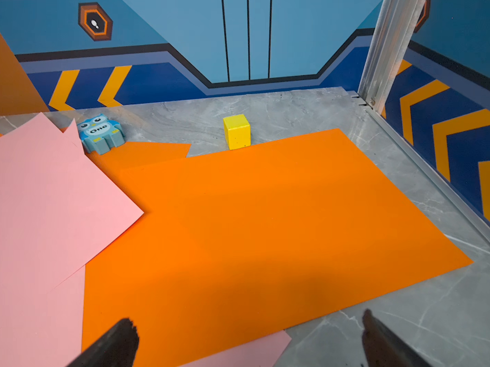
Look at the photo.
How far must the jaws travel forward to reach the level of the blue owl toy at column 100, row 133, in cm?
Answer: 25.4 cm
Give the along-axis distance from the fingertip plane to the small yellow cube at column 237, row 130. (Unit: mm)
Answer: 238 mm
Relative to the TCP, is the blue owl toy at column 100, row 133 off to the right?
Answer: No
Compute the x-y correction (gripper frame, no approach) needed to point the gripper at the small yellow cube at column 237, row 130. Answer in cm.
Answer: Left: 1.7 cm; up: 2.8 cm
